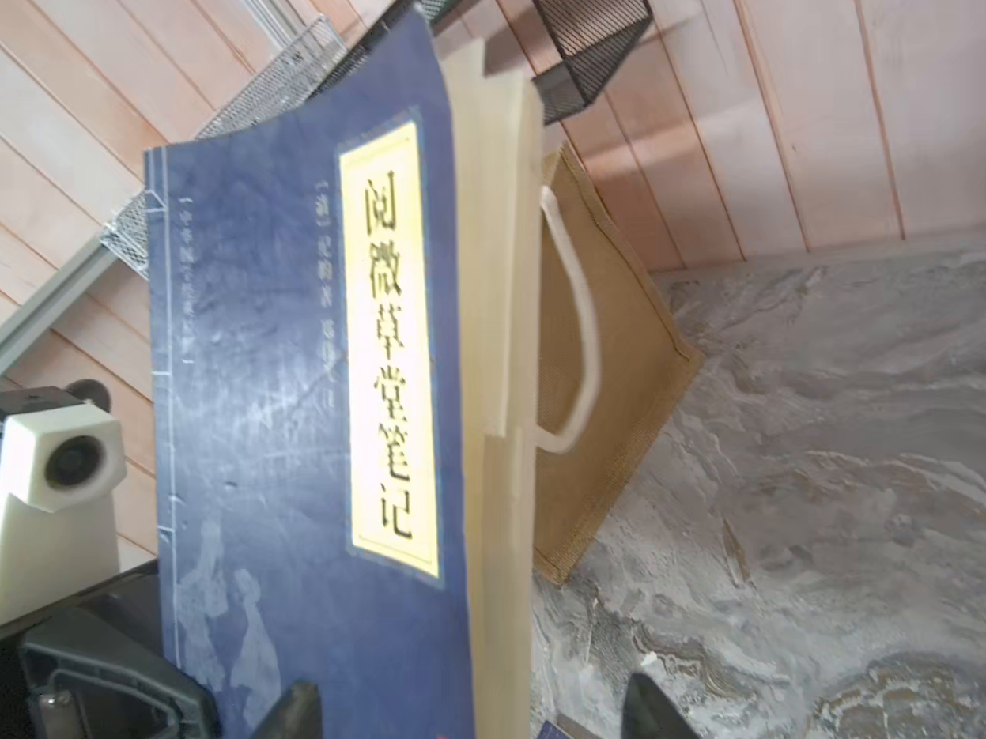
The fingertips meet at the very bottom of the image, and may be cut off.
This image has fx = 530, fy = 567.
(1) What's the forward offset of the navy book at (301,215) from the fingertips along the tool axis, in centimeters?
Solution: 8.6 centimeters.
(2) wrist cam: the navy book at (301,215) above or below the jaws' center line, how far
(Unit: centimeters)
Solution: 6.6 centimeters up.
(3) Estimate the left/right move needed to align the gripper with the navy book at (301,215). (Unit: centimeters)
Solution: 4.8 centimeters to the left.
